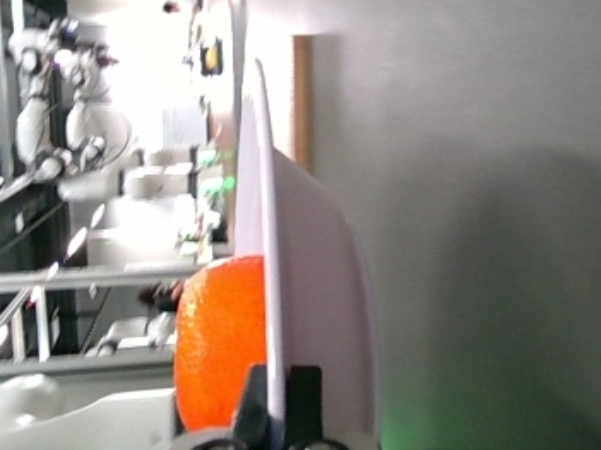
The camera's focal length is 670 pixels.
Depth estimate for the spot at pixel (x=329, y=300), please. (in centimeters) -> 17.8 cm
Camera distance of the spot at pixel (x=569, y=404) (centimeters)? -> 20.3 cm
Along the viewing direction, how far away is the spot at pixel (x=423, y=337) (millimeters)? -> 331 mm
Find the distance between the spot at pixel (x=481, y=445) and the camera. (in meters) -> 0.268 m
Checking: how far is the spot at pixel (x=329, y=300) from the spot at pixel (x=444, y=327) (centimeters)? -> 14.1 cm
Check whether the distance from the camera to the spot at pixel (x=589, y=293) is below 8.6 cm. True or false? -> False
